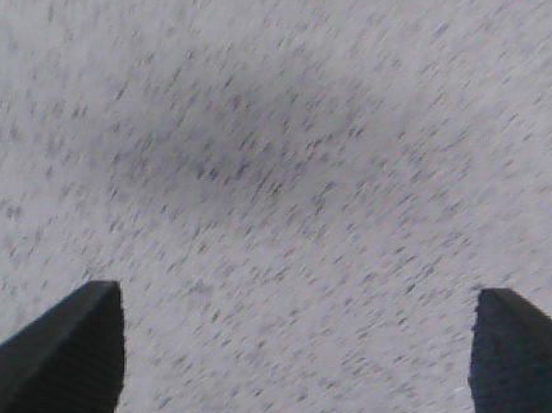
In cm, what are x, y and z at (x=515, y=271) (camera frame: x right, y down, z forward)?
(10.5, 2.9, 27.5)

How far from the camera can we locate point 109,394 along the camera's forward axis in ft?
0.37

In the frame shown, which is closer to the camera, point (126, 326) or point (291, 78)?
point (126, 326)

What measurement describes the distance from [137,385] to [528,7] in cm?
24.8

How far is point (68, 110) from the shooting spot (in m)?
0.28

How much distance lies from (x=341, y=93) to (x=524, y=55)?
3.58 inches

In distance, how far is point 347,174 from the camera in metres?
0.28

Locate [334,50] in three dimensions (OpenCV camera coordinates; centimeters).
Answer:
(2.8, -7.3, 29.1)

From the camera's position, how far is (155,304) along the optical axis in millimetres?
267

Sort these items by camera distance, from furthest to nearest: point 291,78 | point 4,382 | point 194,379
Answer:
point 291,78 > point 194,379 > point 4,382

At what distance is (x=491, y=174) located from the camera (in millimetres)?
283

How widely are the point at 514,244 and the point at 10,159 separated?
0.22 m

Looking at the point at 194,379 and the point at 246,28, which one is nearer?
the point at 194,379

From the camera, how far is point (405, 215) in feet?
0.91

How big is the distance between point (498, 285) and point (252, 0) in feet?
0.56

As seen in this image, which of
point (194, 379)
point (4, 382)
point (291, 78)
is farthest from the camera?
point (291, 78)

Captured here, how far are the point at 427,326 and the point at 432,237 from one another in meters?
0.04

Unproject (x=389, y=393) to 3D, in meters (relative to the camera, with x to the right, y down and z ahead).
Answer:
(0.047, 0.077, 0.264)

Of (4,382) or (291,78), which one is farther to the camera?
(291,78)

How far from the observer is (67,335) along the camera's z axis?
93 mm

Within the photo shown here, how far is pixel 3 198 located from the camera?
0.27m

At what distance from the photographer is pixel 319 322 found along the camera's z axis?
26.8 cm
